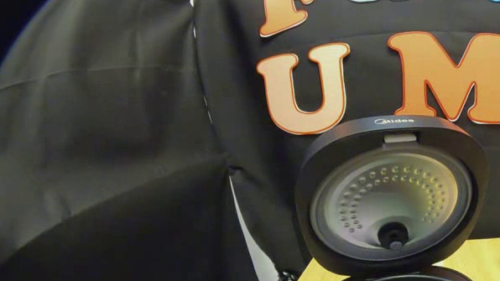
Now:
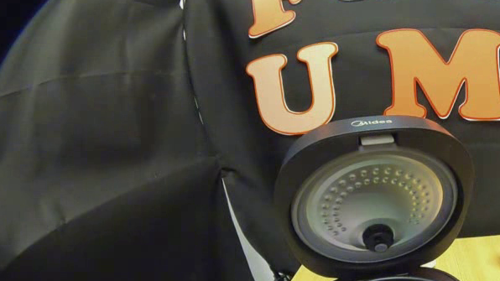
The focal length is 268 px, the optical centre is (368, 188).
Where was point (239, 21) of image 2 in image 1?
[250, 20]
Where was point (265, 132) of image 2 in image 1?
[274, 131]
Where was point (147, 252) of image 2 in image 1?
[152, 249]
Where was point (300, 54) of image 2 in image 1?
[312, 54]
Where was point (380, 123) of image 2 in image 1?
[402, 122]
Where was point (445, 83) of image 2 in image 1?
[454, 86]
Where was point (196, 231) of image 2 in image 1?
[202, 228]
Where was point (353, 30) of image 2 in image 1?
[365, 32]
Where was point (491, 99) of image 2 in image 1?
[499, 102]
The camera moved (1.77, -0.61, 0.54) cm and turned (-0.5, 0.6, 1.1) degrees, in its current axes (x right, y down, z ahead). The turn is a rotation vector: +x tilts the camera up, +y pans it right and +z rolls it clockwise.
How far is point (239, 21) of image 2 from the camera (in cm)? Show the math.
Match in image 1: (250, 20)
Lens distortion: too large to triangulate
Depth by eye ≈ 67.7 cm
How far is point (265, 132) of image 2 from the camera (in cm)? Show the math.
Match in image 1: (274, 131)
Lens distortion: too large to triangulate
Depth by eye ≈ 84.0 cm
